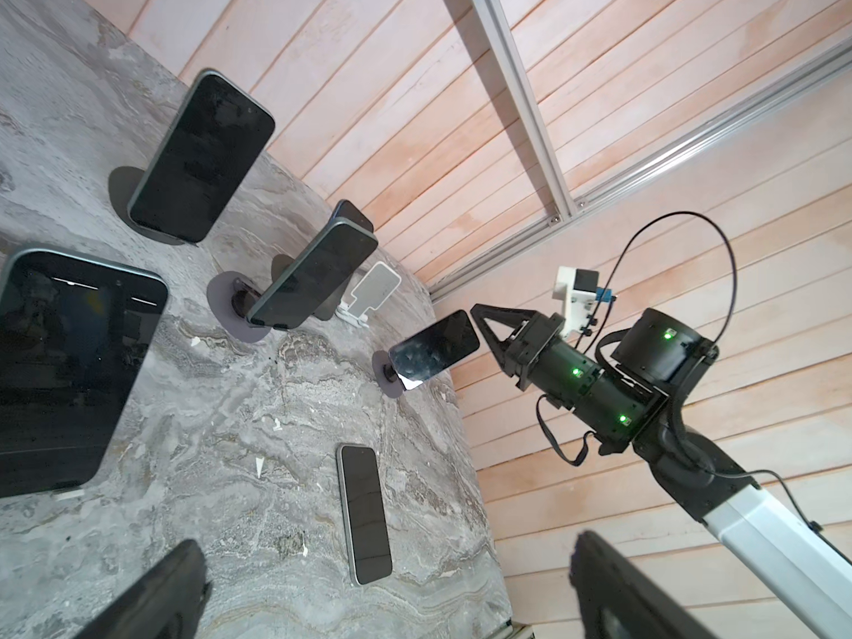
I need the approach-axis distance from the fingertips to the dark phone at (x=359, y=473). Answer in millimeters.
about 298mm

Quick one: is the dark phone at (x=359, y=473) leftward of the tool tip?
yes

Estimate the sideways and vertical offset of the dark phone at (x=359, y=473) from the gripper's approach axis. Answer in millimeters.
32mm left, then 268mm down

